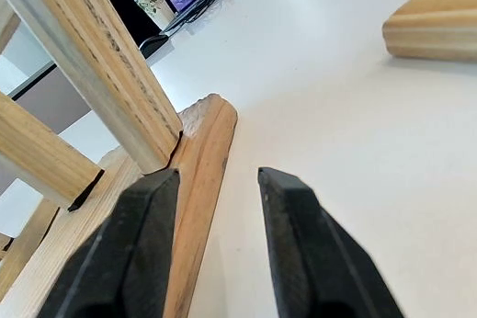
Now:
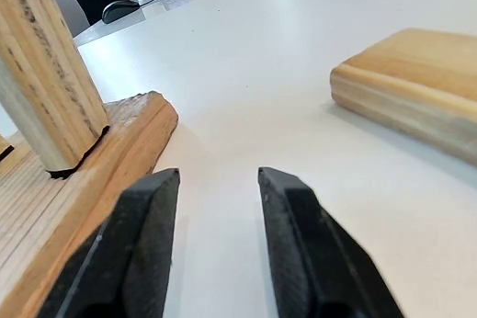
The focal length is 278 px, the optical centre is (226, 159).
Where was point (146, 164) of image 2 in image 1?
[221, 155]
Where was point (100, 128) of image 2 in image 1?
[177, 132]
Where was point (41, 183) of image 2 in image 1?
hidden
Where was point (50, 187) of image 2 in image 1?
hidden
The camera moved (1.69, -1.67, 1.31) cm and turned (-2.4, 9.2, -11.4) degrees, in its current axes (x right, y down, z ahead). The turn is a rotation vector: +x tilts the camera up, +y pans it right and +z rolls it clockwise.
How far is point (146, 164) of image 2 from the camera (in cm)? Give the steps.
In image 1: (221, 155)
Lens distortion: small
With the camera's turn undone = (221, 155) rotated by (2.4, -9.2, 11.4) degrees = (178, 138)
Shift in x = 178 − 146 = 32 px
Pixels from centre = 178 − 226 = -48 px
Depth = (focal length × move right − pixels from centre × move ahead) / shift = (278 × 1.69 − (-48) × 1.31) / 32 = (469.82 − (-62.88)) / 32 = 532.7 / 32 = 16.6 cm
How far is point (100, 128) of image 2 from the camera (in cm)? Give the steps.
In image 1: (177, 132)
Lens distortion: small
With the camera's turn undone = (177, 132) rotated by (2.4, -9.2, 11.4) degrees = (137, 105)
Shift in x = 137 − 100 = 37 px
Pixels from centre = 137 − 226 = -89 px
Depth = (focal length × move right − pixels from centre × move ahead) / shift = (278 × 1.69 − (-89) × 1.31) / 37 = (469.82 − (-116.59)) / 37 = 586.41 / 37 = 15.8 cm
